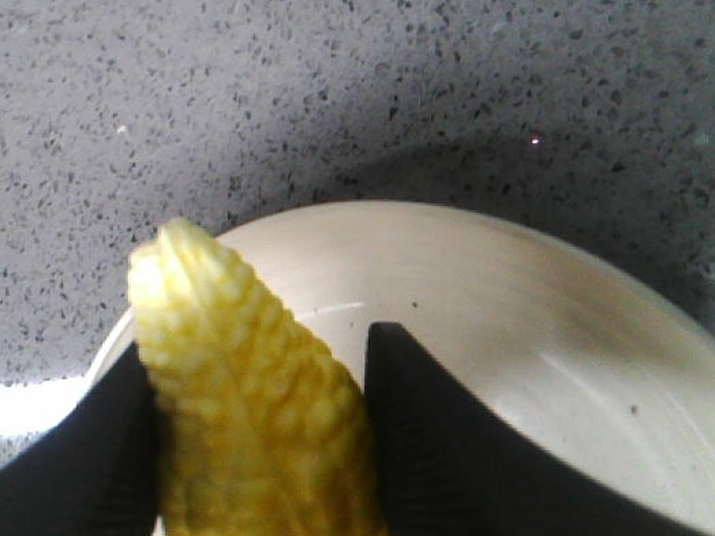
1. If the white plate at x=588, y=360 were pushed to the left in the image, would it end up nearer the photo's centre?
yes
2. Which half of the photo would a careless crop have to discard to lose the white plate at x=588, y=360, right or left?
right
